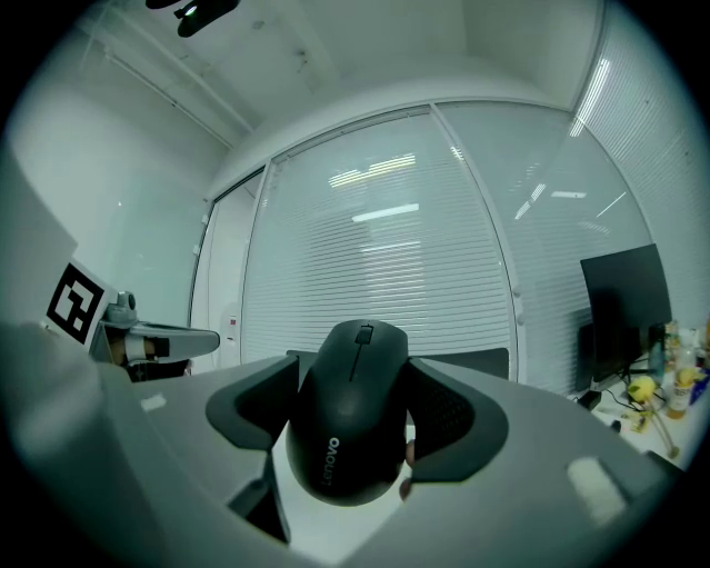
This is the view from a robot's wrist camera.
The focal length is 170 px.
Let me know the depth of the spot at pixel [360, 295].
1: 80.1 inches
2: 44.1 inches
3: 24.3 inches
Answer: 3
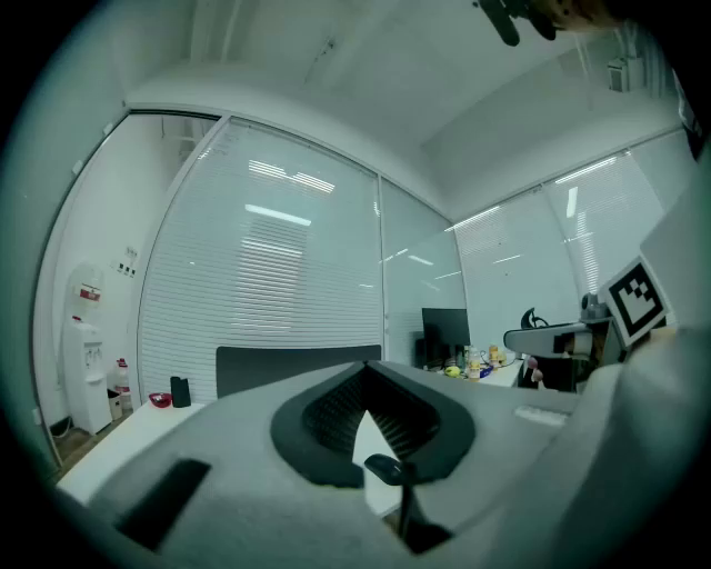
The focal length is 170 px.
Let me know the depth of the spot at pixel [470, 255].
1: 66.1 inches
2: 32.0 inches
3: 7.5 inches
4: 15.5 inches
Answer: 1
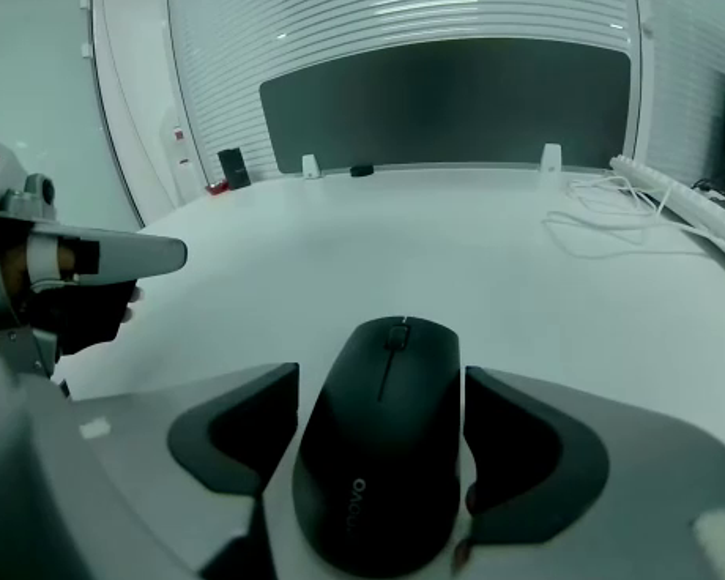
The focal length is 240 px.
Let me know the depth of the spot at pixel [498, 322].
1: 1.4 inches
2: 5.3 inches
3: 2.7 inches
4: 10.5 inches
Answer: 2
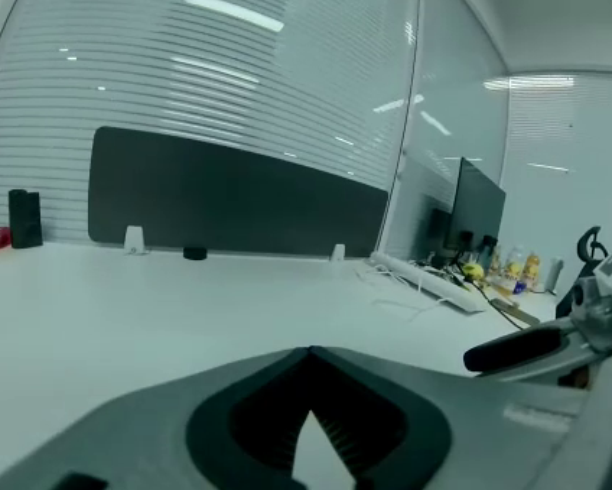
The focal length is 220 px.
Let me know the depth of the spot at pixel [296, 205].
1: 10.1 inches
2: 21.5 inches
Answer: 2
